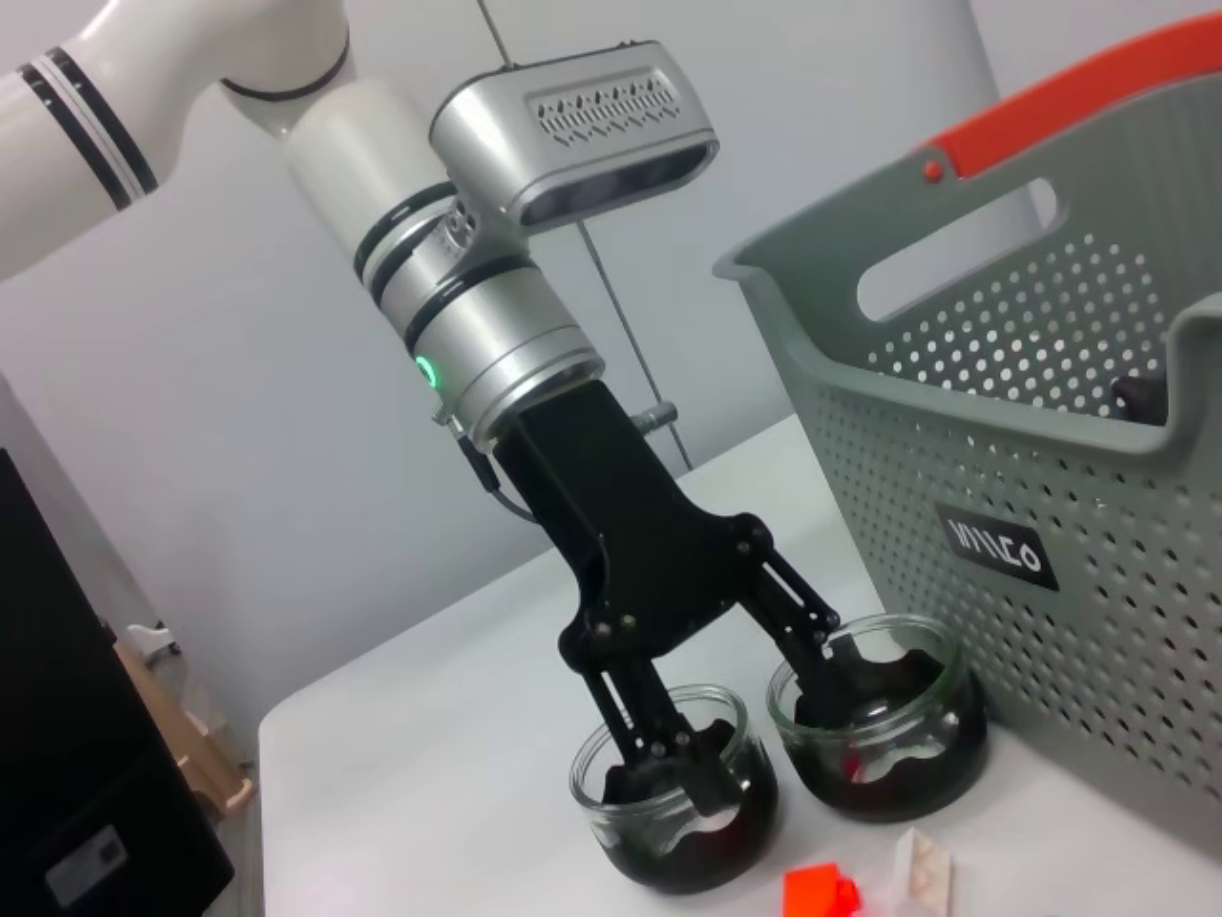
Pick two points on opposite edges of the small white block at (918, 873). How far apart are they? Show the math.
Actual size ≈ 1.8 cm
Edge pixels: (896, 873), (949, 873)
Apparent size = 949 - 896 = 53 px
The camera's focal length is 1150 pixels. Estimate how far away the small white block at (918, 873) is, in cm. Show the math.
Depth = focal length × actual size / apparent size = 1150 × 1.8 / 53 = 39.1 cm
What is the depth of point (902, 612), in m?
0.485
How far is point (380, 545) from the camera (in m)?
0.871
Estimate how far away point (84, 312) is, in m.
0.777
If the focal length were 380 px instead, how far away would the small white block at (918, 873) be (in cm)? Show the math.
Depth = focal length × actual size / apparent size = 380 × 1.8 / 53 = 12.9 cm
